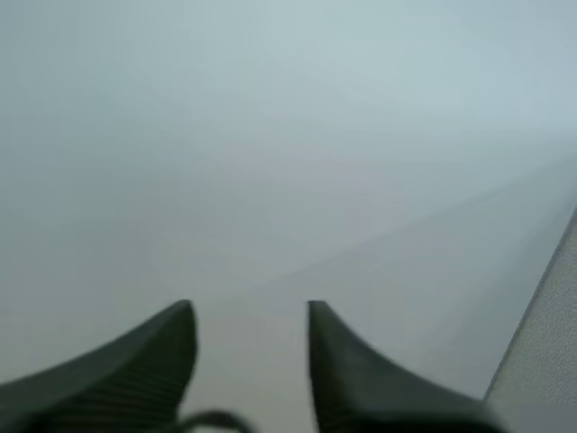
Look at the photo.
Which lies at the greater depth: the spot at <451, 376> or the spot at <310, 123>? The spot at <451, 376> is deeper.
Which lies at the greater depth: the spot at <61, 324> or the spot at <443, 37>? The spot at <61, 324> is deeper.
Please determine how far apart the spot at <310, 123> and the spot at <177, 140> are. About 0.158 m, straight-line.
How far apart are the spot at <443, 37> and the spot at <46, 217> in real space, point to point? roughly 0.520 m
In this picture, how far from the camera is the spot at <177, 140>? It's about 0.411 m away.
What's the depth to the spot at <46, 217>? Close to 0.436 m.
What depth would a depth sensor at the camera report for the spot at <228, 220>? Looks like 0.446 m.
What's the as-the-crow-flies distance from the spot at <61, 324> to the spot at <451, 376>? Around 0.583 m.
